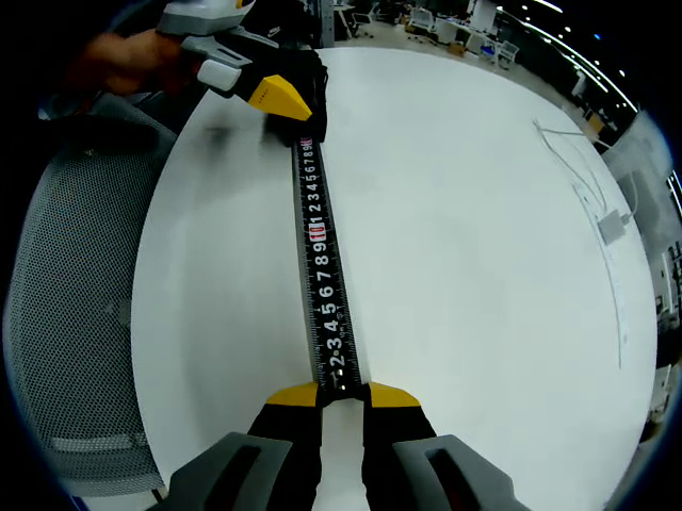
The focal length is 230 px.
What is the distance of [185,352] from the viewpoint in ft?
0.417

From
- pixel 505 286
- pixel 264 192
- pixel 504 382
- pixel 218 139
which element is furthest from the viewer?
pixel 218 139

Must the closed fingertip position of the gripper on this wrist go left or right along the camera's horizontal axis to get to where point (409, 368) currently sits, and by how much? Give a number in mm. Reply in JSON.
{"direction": "right", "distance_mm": 35}

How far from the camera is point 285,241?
150mm

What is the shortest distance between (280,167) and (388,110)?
0.133 meters

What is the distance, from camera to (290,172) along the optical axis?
167 millimetres

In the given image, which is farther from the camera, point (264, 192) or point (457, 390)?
point (264, 192)

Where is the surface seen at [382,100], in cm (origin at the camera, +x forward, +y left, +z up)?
(19.9, -4.2, 19.1)

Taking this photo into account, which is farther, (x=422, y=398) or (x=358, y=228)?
(x=358, y=228)

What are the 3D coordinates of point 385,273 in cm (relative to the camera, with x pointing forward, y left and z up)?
(14.2, -2.6, -0.2)

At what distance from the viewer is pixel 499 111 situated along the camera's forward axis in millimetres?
207

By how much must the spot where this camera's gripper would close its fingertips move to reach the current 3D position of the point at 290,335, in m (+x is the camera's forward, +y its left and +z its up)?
(0.006, 0.037, 0.021)

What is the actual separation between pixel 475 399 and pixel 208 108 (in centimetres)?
44.2

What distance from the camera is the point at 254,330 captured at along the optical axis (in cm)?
13.3

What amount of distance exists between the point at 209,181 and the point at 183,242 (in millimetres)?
62

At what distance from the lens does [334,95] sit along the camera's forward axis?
203 mm

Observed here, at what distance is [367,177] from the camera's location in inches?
6.46

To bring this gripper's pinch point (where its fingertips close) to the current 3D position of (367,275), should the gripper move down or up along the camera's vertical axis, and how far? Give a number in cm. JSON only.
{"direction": "up", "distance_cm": 5.9}

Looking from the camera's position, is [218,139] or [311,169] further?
[218,139]

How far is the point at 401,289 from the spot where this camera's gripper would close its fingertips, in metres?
0.060

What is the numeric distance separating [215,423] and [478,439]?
0.614 feet

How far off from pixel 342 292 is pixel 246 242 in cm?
8.2

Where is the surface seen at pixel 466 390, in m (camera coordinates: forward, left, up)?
(0.118, -0.080, -0.079)

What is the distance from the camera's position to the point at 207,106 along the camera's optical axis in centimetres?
21.9

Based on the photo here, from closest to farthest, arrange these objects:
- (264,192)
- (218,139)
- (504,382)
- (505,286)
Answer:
(504,382)
(505,286)
(264,192)
(218,139)

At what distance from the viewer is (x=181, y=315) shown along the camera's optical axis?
135mm

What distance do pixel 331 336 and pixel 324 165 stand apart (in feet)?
0.397
